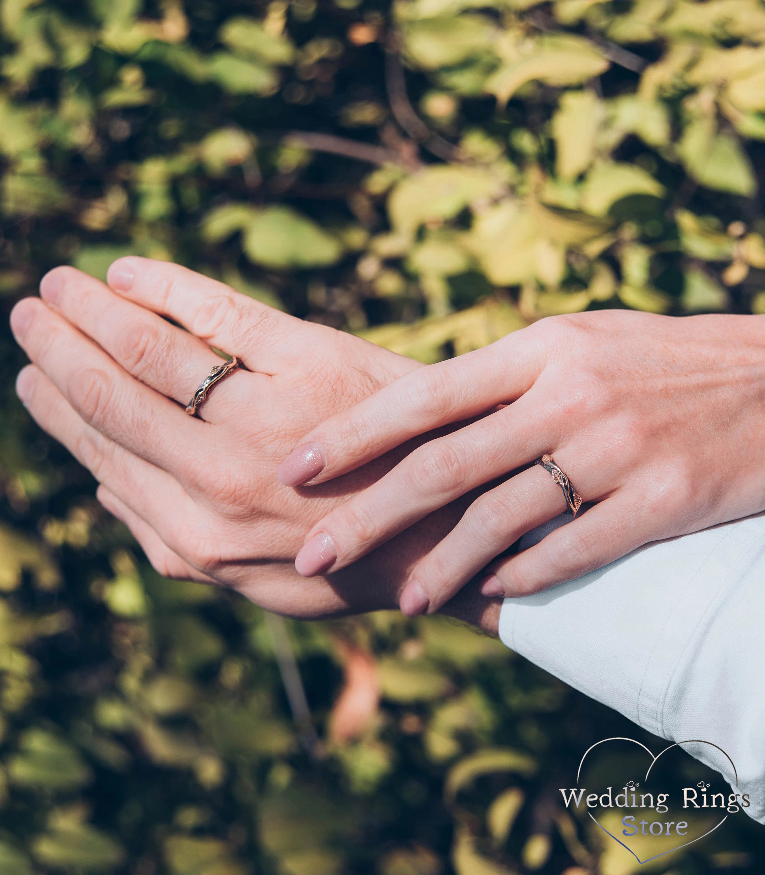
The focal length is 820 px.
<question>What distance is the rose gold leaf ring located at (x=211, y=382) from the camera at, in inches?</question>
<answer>9.1 inches, roughly.</answer>
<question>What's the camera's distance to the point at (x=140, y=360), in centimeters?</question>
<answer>Roughly 23.8 centimeters.</answer>
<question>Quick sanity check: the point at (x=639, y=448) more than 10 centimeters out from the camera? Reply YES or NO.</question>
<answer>YES</answer>
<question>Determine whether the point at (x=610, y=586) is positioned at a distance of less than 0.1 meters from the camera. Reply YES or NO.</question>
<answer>NO</answer>
